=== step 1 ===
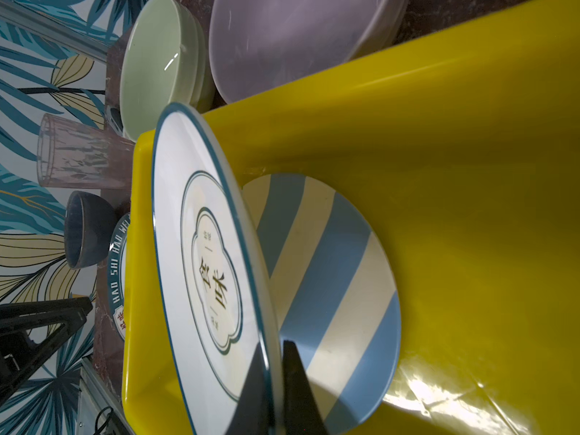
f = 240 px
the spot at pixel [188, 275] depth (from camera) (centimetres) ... 18
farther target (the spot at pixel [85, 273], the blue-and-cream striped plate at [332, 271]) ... spot at pixel [85, 273]
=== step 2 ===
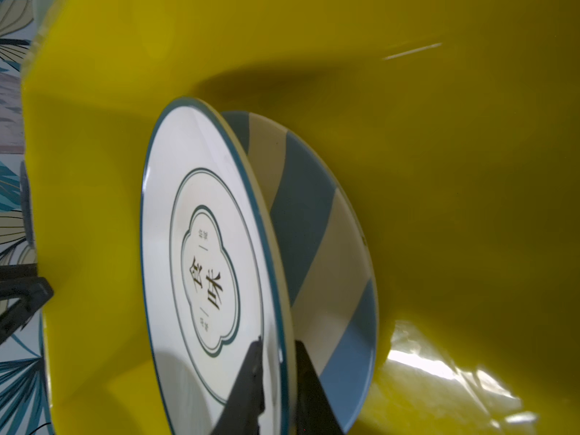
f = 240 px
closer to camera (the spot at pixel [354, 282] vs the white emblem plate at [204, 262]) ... spot at pixel [354, 282]
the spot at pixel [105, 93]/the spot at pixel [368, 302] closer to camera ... spot at pixel [368, 302]
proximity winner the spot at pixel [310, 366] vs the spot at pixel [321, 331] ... spot at pixel [310, 366]
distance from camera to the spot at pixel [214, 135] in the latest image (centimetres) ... 10
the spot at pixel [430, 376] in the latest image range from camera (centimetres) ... 11
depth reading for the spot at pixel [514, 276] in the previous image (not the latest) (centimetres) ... 14
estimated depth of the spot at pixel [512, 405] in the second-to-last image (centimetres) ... 14
